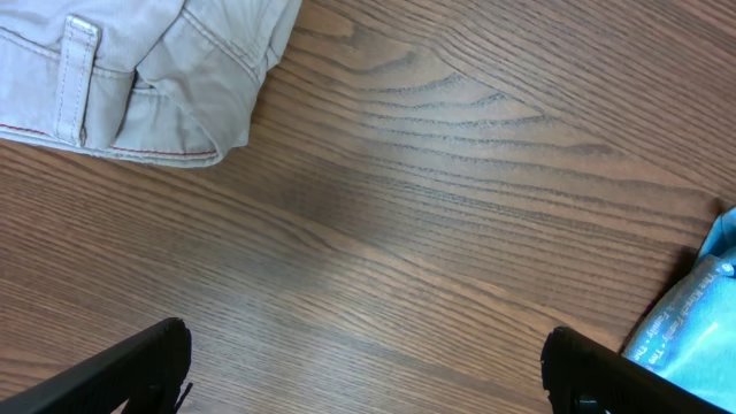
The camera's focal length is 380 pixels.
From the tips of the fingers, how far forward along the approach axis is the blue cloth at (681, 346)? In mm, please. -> Approximately 124mm.
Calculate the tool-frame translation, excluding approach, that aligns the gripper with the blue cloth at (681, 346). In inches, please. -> Right: 8.8in, then down: 5.2in.
